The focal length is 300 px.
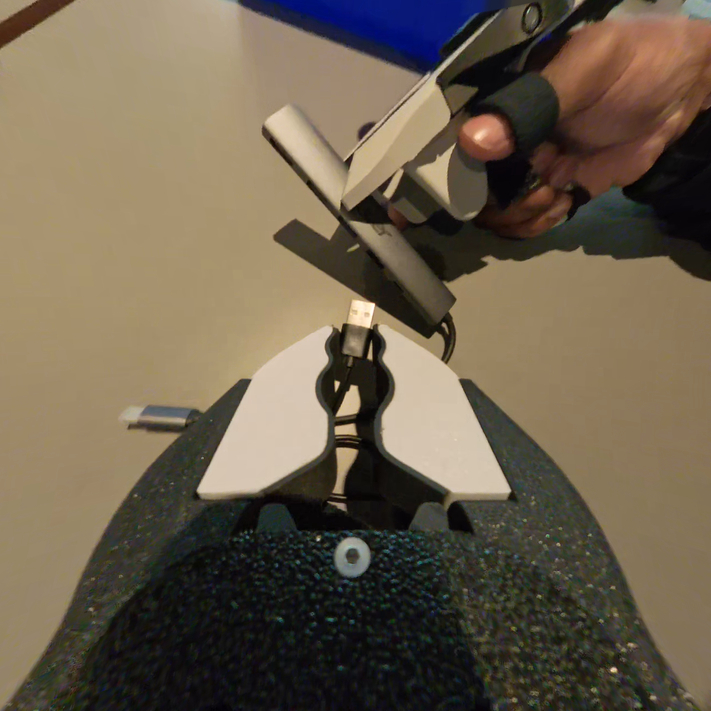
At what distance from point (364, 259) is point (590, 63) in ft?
0.411

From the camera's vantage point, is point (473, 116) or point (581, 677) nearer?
point (581, 677)

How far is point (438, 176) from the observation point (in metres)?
0.138

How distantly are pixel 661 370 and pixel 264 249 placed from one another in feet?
0.856

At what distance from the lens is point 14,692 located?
10.8cm

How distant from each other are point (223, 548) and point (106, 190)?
0.755 feet

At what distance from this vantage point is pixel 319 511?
5.49 inches

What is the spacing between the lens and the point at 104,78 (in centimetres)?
21.5

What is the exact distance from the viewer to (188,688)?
0.123 feet

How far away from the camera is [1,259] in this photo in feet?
0.529

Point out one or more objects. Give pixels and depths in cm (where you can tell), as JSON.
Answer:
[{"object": "grey slim USB hub", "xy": [307, 169], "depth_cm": 13.9}, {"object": "beige table", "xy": [115, 230], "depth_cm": 17.6}, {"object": "black USB-A cable plug", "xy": [357, 327]}]

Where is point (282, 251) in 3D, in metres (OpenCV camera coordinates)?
(-0.045, -0.064, 0.185)

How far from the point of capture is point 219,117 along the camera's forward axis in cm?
21.7

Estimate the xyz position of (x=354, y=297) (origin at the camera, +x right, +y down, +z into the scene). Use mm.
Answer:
(0, -35, 181)

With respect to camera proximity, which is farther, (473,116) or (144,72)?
(144,72)

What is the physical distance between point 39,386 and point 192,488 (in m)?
0.141

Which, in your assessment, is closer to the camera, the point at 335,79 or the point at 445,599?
the point at 445,599

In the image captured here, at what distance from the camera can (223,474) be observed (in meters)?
0.067
